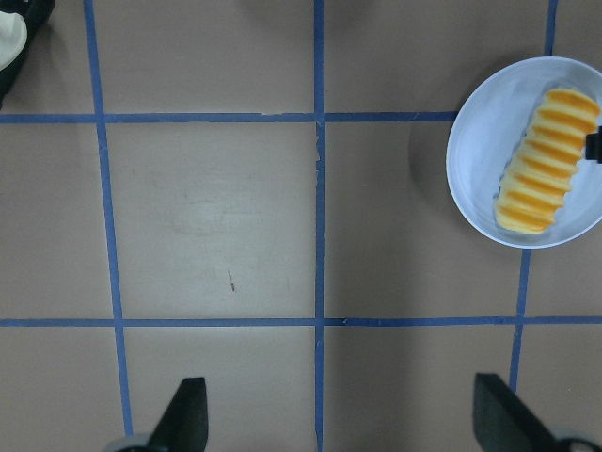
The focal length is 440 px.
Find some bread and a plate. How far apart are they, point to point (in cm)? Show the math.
Bread: at (545, 161), depth ≈ 44.2 cm
Plate: at (470, 151), depth ≈ 47.8 cm
Difference across the image ≈ 6.4 cm
Depth difference = 47.8 − 44.2 = 3.6 cm
Distance = √(difference across the image² + depth difference²) = √(6.4² + 3.6²) = 7.3 cm
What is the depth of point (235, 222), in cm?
49.9
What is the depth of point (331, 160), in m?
0.484
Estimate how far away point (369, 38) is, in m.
0.456
